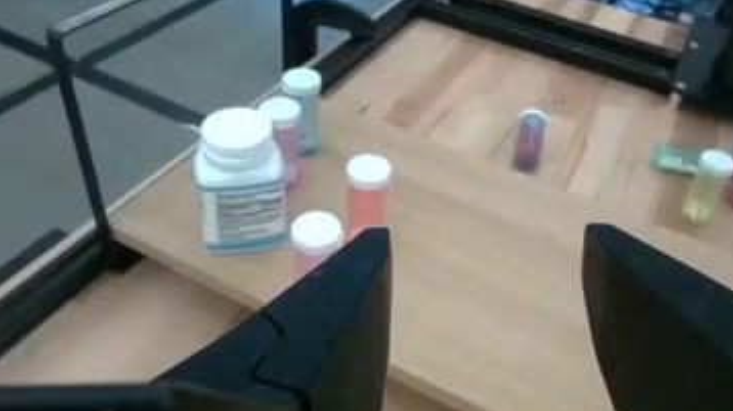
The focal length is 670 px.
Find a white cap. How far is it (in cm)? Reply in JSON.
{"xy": [367, 166], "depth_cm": 39.3}
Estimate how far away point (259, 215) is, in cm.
39.3
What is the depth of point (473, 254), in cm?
43.0
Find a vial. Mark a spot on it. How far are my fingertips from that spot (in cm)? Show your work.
Where the fingertips would meet: at (487, 257), depth ≈ 11.0 cm
Vial: at (717, 166), depth ≈ 51.7 cm
Ahead = object depth − fingertip depth = 51.7 − 11.0 = 40.7 cm
Right of the fingertips ≈ 21.8 cm
Down from the fingertips ≈ 0.1 cm
Straight-line distance = √(ahead² + right² + down²) = √(40.7² + 21.8² + 0.1²) = 46.2 cm
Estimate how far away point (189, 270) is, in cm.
39.9
